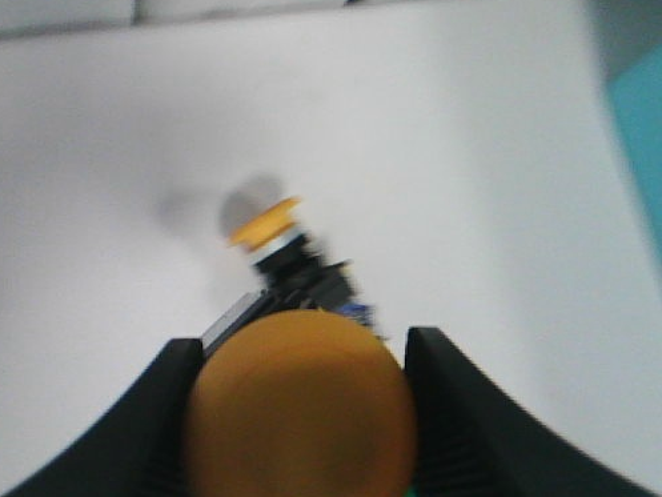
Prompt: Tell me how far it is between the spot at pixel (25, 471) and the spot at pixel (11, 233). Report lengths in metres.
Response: Roughly 0.102 metres in a straight line.

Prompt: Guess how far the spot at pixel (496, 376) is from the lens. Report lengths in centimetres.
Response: 35.6 centimetres from the camera.

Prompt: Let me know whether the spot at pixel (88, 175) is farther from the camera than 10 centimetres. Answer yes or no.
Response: Yes

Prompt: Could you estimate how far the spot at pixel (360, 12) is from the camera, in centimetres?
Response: Roughly 37.2 centimetres.

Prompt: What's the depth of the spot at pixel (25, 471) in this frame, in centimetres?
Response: It's roughly 28.1 centimetres from the lens.

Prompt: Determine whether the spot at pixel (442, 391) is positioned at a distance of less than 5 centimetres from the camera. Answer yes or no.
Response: No

